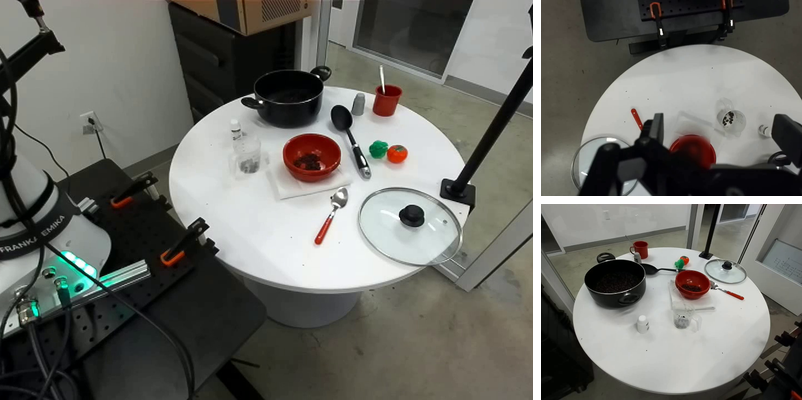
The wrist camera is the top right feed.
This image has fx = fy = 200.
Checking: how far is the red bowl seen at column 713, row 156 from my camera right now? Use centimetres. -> The camera is 70.9 cm from the red bowl seen at column 713, row 156.
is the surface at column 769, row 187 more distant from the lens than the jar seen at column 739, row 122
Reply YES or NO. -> NO
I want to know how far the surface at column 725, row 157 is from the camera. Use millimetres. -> Roughly 754 mm from the viewpoint.
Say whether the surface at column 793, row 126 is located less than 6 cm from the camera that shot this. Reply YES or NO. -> NO
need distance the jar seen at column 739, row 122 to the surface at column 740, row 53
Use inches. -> Somewhere around 10.0 in.
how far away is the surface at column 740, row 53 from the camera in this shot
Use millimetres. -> Approximately 712 mm.
